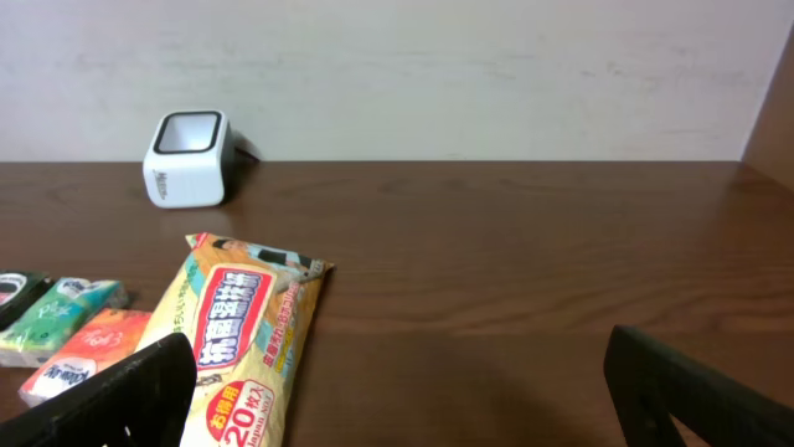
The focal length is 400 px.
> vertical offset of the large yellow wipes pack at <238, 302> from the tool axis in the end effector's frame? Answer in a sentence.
You'd move 92 mm down.
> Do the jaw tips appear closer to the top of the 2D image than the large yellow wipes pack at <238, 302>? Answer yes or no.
No.
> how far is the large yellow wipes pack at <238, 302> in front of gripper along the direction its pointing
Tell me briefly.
Approximately 154 mm.
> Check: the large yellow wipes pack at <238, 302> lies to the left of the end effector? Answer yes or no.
yes
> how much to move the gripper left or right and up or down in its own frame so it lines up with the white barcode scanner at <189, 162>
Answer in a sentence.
It's 238 mm left and 58 mm down in the gripper's frame.
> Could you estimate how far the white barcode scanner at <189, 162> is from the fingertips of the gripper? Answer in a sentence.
It's 449 mm.
